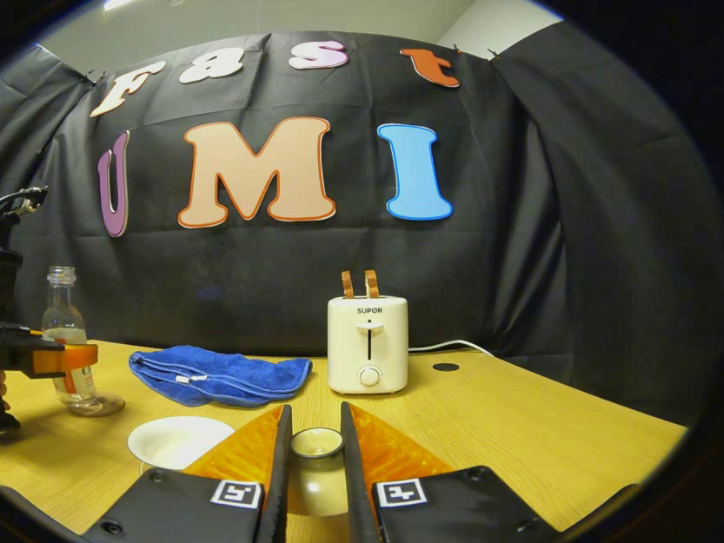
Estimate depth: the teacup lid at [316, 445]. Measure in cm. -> About 10.3 centimeters
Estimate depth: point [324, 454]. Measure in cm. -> About 9.5 centimeters
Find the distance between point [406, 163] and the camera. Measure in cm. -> About 70.6 centimeters
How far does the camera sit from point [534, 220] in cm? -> About 65.7 centimeters
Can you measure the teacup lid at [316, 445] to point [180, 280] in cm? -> About 68.4 centimeters
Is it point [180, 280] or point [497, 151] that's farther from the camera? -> Point [497, 151]
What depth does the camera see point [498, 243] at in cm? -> About 69.8 centimeters
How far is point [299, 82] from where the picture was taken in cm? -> About 69.3 centimeters
